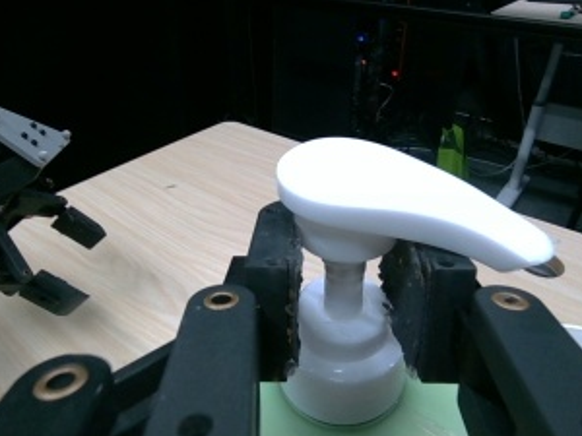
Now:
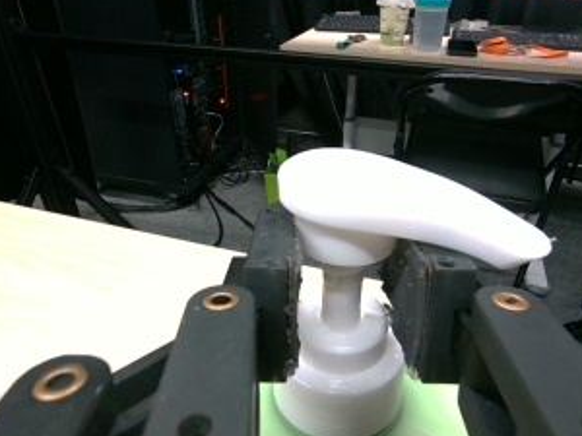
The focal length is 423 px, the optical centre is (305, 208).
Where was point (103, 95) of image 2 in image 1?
[294, 54]
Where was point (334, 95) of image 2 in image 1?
[522, 78]
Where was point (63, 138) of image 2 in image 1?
[254, 90]
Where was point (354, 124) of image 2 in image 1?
[542, 110]
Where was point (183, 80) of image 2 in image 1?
[363, 47]
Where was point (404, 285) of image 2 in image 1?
on the gripper
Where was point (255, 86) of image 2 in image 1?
[437, 59]
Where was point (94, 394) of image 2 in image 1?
on the gripper
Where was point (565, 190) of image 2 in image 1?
out of view
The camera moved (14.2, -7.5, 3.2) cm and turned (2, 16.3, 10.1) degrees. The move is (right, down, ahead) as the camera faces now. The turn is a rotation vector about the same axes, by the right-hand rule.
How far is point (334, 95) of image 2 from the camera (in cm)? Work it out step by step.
Same point in image 1: (522, 78)
Lens distortion: small
Without the rotation = (522, 78) rotated by (-2, -16.3, -10.1) degrees = (364, 82)
Shift in x = 364 - 334 = 30 px
Pixels from centre = 364 - 305 = 59 px
Depth = (focal length * move right - pixels from centre * move ahead) / shift = (423 * 14.2 - 59 * 3.2) / 30 = (6006.6 - 188.8) / 30 = 5817.8 / 30 = 193.9 cm
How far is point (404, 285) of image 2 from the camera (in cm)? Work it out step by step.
Same point in image 1: it moves with the camera, so can't triangulate
Depth by eye ~ 9.0 cm
